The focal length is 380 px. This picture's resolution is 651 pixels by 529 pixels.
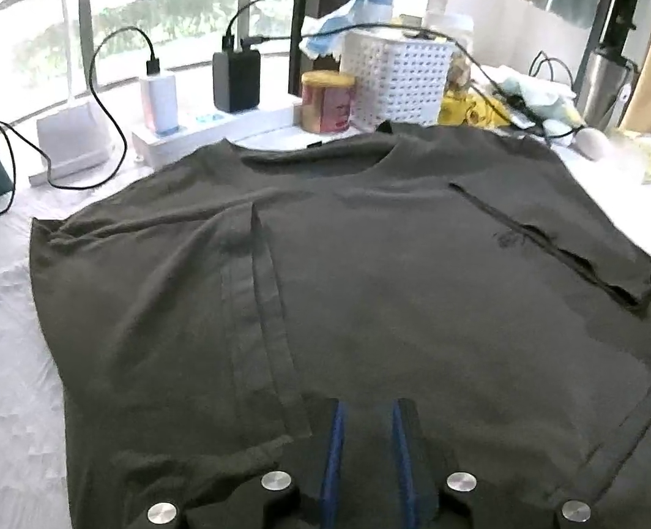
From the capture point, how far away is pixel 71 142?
32.4 centimetres

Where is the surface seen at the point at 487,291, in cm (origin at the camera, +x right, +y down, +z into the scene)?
(10.0, 1.5, 21.8)

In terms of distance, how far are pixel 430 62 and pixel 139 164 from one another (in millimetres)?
311

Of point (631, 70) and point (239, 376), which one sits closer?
point (239, 376)

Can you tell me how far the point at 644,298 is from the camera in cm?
21.8

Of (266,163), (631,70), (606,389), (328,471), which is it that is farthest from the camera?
(631,70)

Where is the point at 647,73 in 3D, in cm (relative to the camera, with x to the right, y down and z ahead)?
(64.6, -43.8, 49.6)

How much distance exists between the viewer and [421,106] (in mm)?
385

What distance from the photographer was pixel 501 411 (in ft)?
0.511

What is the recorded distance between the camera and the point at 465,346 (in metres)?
0.185

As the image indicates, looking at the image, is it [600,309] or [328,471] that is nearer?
[328,471]

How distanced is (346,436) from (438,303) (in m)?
0.097

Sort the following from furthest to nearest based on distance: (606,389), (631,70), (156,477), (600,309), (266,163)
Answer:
(631,70) → (266,163) → (600,309) → (606,389) → (156,477)

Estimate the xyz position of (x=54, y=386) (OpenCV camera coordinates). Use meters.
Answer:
(-0.145, 0.057, 0.153)

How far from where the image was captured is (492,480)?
5.08 inches

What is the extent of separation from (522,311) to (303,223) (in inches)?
6.05

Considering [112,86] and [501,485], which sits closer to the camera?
[501,485]

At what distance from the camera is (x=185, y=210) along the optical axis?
0.847ft

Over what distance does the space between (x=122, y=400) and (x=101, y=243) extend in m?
0.129

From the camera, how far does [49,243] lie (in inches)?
8.48

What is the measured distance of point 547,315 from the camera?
204mm

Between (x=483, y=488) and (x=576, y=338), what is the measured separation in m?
0.174

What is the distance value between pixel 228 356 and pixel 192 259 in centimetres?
7.4
